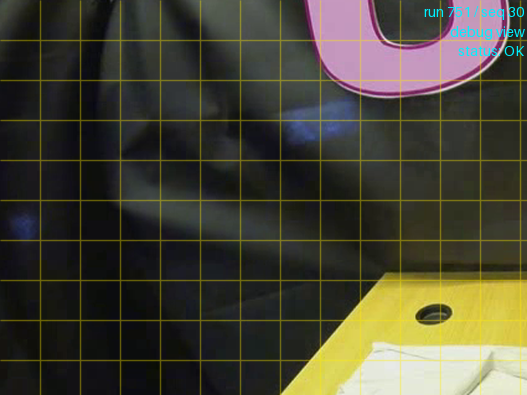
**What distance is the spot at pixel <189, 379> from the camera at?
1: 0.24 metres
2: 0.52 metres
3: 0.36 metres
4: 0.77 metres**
4

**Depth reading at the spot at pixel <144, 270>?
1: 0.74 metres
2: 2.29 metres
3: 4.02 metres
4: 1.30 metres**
1

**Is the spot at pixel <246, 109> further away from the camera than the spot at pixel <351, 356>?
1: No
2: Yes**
2

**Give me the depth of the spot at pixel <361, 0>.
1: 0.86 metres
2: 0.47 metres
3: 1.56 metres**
2

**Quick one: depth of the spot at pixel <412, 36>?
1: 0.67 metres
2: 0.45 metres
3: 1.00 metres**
2

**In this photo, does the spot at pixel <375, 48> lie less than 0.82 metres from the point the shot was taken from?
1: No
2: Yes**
2

